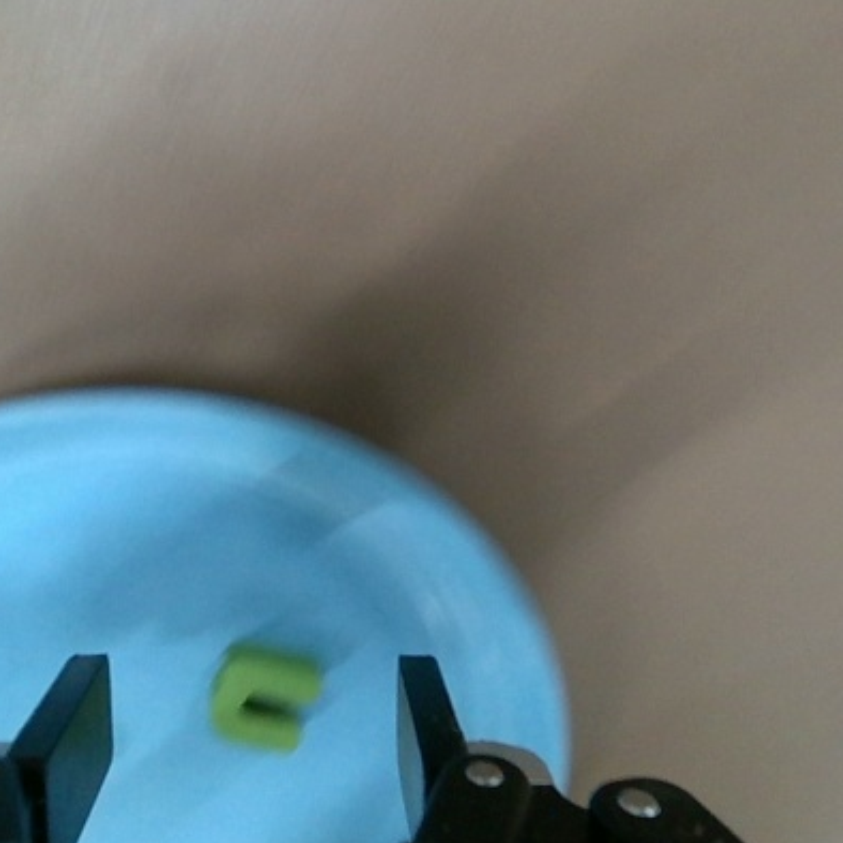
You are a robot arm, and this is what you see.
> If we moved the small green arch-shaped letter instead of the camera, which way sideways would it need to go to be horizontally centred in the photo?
right
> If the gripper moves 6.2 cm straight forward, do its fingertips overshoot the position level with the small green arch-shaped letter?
yes
